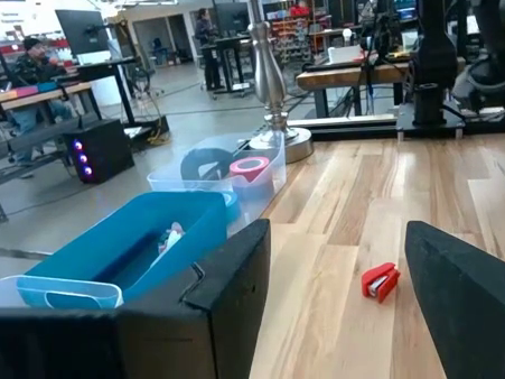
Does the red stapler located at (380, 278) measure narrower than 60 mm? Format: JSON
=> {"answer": true}
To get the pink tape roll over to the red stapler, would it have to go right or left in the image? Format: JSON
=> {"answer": "right"}
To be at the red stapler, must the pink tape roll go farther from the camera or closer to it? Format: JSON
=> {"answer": "closer"}
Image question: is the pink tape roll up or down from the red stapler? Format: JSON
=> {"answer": "up"}
